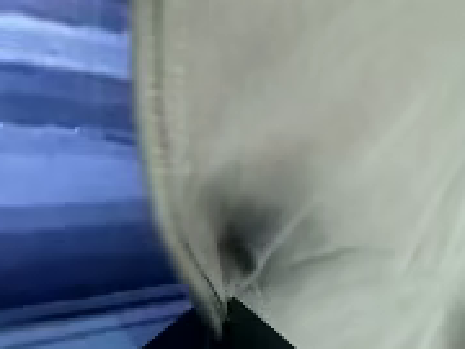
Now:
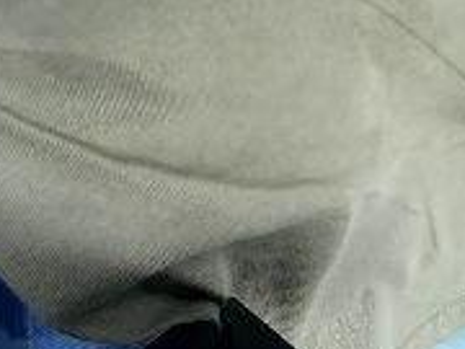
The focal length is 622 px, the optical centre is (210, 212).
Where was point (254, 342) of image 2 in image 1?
on the gripper
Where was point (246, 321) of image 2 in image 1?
on the gripper
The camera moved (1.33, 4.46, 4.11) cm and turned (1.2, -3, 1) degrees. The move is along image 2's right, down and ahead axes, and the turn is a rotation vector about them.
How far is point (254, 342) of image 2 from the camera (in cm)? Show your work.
Same point in image 1: it moves with the camera, so can't triangulate
Estimated depth ≈ 13.2 cm
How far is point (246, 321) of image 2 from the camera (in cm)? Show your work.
Same point in image 1: it moves with the camera, so can't triangulate
Estimated depth ≈ 14.4 cm
